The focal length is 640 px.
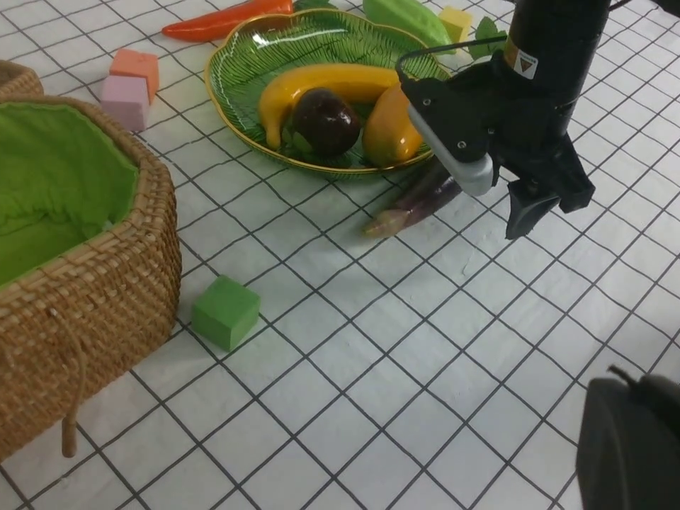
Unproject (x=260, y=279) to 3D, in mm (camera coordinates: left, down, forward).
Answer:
(66, 20, 534)

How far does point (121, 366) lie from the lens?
0.454 meters

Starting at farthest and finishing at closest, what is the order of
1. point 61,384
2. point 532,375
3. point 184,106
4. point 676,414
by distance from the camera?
point 184,106, point 532,375, point 61,384, point 676,414

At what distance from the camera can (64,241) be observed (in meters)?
0.504

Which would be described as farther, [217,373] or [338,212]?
[338,212]

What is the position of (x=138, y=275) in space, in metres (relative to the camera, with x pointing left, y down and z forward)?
(0.123, 0.013, 0.403)

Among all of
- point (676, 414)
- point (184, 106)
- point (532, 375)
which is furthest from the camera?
point (184, 106)

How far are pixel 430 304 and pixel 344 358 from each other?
0.094 metres

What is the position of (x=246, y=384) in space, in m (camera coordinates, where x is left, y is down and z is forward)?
(0.068, 0.095, 0.472)

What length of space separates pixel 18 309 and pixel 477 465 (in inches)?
12.24

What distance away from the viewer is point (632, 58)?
2.729ft

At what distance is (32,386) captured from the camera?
1.294ft

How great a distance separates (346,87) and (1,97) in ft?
1.004

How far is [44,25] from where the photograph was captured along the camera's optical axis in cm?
71.7

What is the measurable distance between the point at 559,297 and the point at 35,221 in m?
0.434

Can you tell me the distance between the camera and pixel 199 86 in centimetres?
68.2

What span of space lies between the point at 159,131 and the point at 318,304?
0.809 feet

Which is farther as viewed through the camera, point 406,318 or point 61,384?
point 406,318

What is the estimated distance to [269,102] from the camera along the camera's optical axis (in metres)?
0.611

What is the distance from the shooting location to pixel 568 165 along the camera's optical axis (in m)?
0.446

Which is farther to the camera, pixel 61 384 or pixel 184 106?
pixel 184 106

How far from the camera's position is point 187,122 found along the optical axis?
0.644 metres

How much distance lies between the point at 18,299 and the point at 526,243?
16.78 inches
